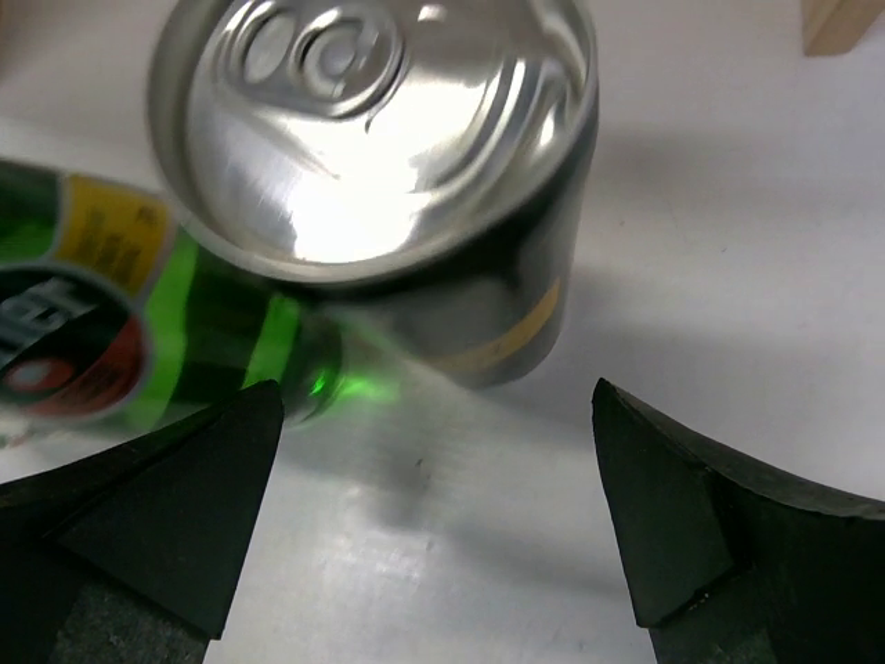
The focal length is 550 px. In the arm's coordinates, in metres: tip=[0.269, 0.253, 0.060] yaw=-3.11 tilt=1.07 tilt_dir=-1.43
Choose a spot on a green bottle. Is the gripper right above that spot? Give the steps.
Green bottle: at (130, 328)
Where the gripper would land: (469, 405)
Gap right in the image ≈ -0.049 m
Gap up in the image ≈ 0.011 m
Image right, in the arm's axes = (cos(yaw), sin(yaw)) = (cos(-3.11), sin(-3.11)) = (-1.000, -0.032)
Image up, in the arm's axes = (-sin(yaw), cos(yaw)) = (0.032, -1.000)
Move = gap right × image right + gap up × image up = -0.049 × (-1.000, -0.032) + 0.011 × (0.032, -1.000) = (0.049, -0.009) m
Target = tip + move = (0.269, 0.253) + (0.049, -0.009) = (0.318, 0.244) m
Distance to move = √(0.049² + (-0.009)²) = 0.050 m
Lined up (within 0.02 m)? 0.050 ≥ 0.02, so no
